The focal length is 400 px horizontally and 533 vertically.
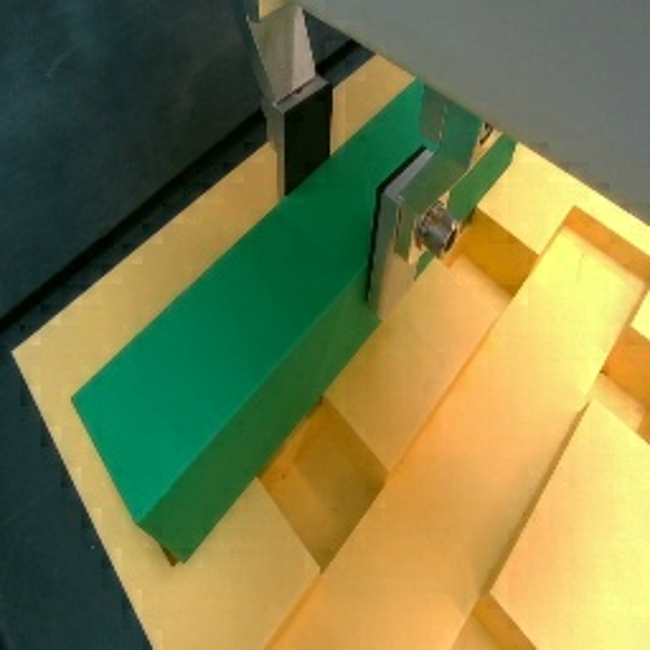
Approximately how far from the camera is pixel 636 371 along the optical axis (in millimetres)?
164

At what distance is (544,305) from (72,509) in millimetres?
227

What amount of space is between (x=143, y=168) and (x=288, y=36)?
17.6 centimetres

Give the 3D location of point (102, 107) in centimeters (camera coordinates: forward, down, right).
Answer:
(24.5, -10.3, -13.3)

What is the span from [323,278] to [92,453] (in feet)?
0.317

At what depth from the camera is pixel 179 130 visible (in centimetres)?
27.0

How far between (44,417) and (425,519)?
0.470 ft

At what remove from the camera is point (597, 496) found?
5.17 inches

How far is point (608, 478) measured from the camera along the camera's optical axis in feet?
0.439

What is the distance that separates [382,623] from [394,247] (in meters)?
0.089

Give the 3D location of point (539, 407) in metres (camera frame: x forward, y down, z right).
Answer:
(0.155, 0.023, 0.087)

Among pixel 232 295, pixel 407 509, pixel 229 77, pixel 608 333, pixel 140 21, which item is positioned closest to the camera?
pixel 232 295

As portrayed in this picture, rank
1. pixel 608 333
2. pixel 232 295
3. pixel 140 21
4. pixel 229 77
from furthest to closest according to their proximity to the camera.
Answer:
pixel 229 77 > pixel 140 21 > pixel 608 333 > pixel 232 295

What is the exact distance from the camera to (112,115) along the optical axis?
0.248 metres

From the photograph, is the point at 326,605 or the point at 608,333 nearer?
the point at 326,605

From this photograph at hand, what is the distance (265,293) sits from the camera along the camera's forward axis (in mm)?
120

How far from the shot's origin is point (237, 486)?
4.97 inches

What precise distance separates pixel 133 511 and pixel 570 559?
128 millimetres

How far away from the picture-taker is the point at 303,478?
0.529 feet

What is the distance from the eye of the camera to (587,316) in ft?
0.563

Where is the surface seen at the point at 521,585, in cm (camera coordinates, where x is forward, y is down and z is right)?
(12.1, 5.9, 6.3)

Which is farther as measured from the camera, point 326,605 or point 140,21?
point 140,21

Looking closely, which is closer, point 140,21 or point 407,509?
point 407,509
